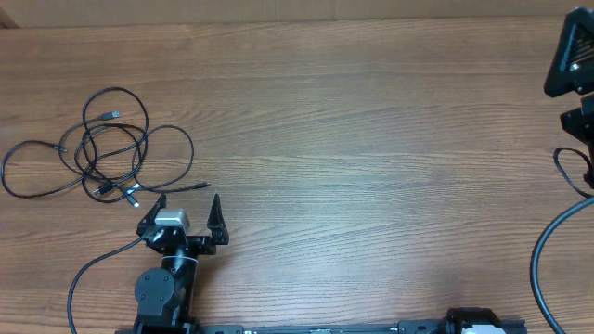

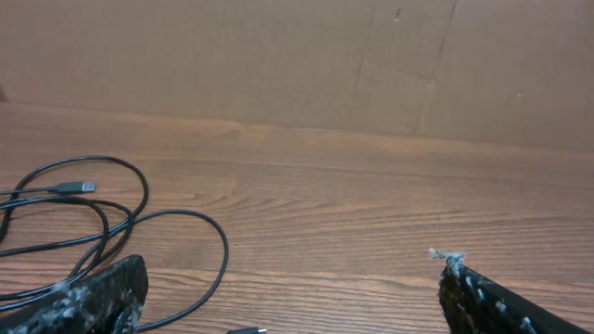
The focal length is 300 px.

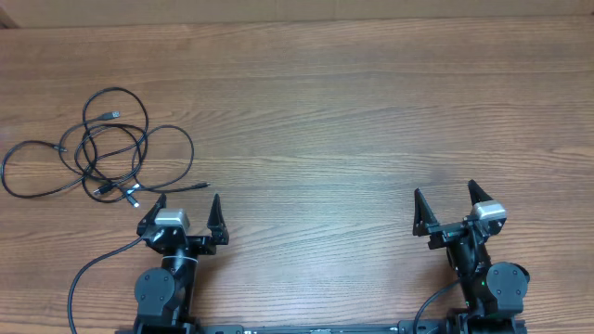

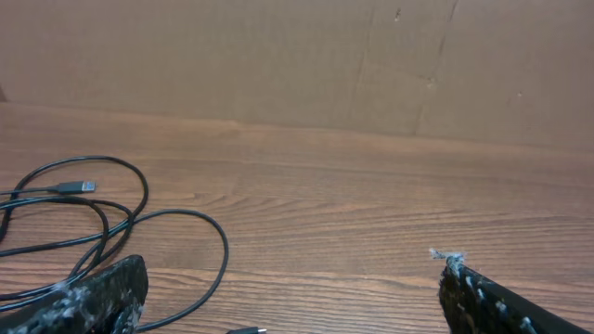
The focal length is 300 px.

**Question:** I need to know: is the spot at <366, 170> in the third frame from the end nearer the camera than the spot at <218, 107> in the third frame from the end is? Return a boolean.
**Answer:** True

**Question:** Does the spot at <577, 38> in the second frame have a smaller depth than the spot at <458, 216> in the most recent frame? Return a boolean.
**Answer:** False

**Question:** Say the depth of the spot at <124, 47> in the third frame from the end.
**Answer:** 0.534 m

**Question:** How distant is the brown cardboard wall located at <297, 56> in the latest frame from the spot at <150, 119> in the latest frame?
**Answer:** 0.306 m

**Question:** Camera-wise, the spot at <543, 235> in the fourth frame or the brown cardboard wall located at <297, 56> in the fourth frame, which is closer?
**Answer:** The spot at <543, 235> in the fourth frame

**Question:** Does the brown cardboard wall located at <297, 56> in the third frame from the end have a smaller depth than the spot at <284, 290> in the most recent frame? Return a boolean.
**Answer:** False

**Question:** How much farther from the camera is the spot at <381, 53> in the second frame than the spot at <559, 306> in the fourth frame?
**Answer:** 0.263 m

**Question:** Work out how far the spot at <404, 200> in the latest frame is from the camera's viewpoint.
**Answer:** 0.430 m

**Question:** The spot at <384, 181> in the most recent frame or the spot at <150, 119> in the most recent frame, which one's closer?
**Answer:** The spot at <384, 181> in the most recent frame

